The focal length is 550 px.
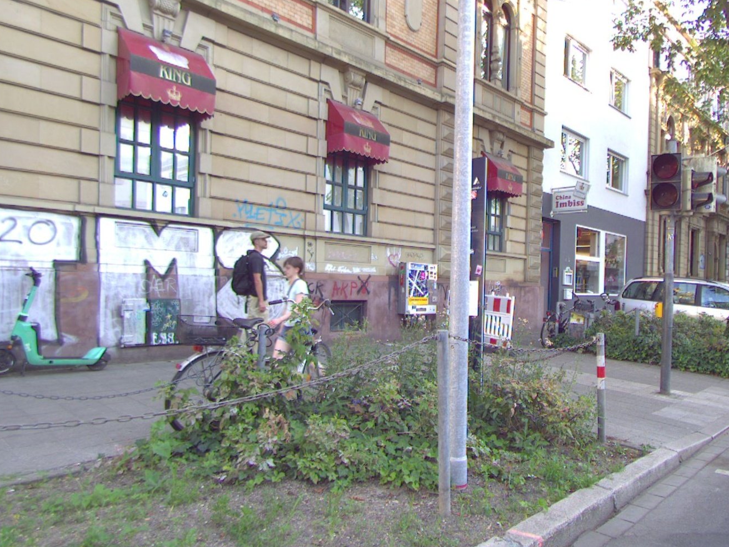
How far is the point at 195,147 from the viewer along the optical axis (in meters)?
8.57

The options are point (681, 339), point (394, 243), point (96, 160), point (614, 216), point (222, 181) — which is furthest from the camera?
point (614, 216)

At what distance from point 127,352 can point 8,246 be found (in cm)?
185

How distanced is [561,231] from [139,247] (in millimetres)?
12546

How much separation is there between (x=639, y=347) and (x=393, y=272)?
196 inches

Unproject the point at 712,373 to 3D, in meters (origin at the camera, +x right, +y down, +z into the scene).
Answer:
(5.76, 1.58, 8.47)

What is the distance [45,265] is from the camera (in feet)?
23.5

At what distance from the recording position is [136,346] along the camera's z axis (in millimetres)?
7894

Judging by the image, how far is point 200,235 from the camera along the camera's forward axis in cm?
853

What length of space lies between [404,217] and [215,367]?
7.59 m

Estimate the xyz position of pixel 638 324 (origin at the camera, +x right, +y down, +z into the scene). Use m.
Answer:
(5.28, 0.94, 10.00)

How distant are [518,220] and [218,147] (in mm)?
8666

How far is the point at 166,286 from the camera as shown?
818 centimetres

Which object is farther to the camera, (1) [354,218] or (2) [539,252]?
(2) [539,252]

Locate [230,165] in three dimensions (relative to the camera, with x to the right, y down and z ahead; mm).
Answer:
(-2062, -1619, 8886)

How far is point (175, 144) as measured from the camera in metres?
8.44

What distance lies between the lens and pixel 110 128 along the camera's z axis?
7.87 metres

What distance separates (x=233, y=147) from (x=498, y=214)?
24.8 ft

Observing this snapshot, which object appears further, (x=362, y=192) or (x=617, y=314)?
(x=617, y=314)

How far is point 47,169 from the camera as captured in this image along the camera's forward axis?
732cm

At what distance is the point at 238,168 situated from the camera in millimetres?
8982

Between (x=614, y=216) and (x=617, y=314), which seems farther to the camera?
(x=614, y=216)

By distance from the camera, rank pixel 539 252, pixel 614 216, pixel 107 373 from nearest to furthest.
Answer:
pixel 107 373, pixel 539 252, pixel 614 216
